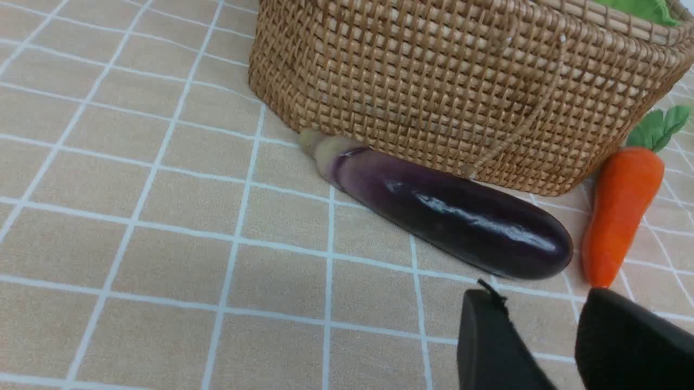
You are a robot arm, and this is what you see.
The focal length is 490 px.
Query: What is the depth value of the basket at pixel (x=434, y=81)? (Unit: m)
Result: 0.274 m.
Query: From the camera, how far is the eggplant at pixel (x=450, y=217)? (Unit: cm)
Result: The depth is 25.4 cm.
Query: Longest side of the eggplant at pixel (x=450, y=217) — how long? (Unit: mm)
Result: around 160 mm
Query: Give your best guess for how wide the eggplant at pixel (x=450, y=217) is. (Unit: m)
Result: About 0.039 m across.
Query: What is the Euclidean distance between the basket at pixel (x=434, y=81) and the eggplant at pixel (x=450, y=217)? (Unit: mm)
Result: About 78 mm, straight-line.
